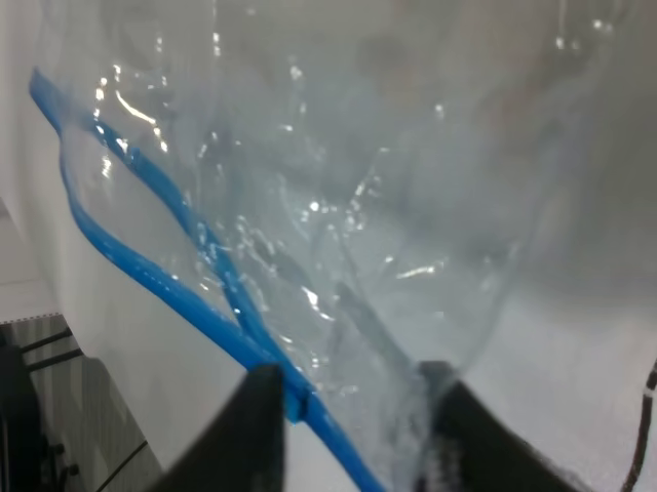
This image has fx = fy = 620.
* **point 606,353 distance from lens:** 134 millimetres
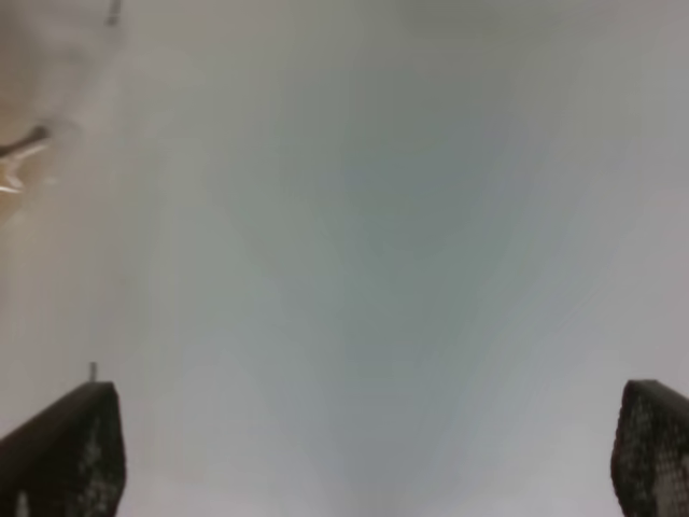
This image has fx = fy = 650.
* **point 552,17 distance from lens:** 237 millimetres
